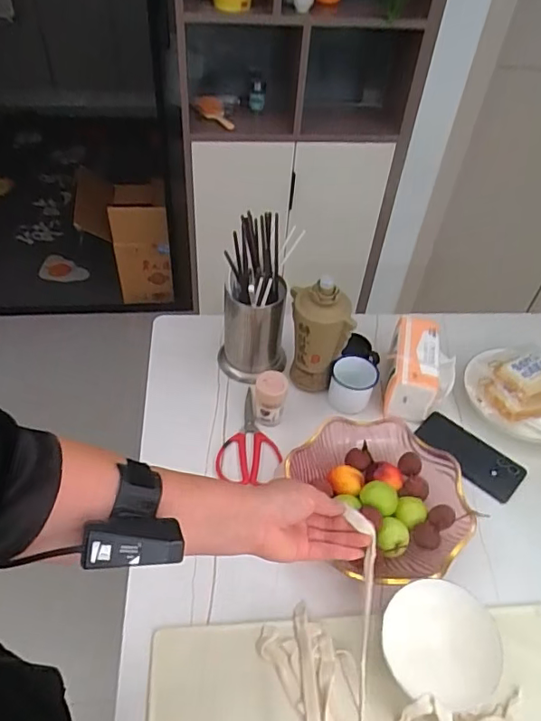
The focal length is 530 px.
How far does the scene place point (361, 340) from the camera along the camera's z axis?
0.866 meters

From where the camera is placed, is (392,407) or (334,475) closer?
(334,475)

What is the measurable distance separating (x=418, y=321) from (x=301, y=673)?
539mm

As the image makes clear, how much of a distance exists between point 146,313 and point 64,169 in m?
0.829

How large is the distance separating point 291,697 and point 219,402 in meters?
0.467

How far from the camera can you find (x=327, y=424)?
748mm

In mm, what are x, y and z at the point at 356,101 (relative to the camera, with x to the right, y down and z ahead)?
(219, -654, 1367)

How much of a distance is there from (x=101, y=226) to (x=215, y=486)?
4.491 feet

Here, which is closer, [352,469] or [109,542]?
[109,542]

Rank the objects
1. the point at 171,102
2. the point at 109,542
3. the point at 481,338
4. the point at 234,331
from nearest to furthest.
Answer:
the point at 109,542 < the point at 234,331 < the point at 481,338 < the point at 171,102

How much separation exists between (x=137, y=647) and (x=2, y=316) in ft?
5.036

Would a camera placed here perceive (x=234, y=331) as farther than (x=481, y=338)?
No

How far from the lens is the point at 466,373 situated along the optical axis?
0.865 m

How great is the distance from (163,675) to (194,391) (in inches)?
18.75

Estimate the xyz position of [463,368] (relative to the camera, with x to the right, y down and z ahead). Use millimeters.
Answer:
(315, 14, 867)

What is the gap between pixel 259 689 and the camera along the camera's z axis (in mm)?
577

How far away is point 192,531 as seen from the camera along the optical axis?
0.438 m

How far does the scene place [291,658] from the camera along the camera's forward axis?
0.601 meters

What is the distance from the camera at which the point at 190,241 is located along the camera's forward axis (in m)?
1.760

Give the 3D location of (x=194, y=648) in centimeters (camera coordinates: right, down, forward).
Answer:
(-8.8, 33.2, 60.0)

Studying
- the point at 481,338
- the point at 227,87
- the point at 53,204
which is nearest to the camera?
the point at 481,338

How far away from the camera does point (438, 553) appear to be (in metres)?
0.674

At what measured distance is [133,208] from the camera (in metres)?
1.509
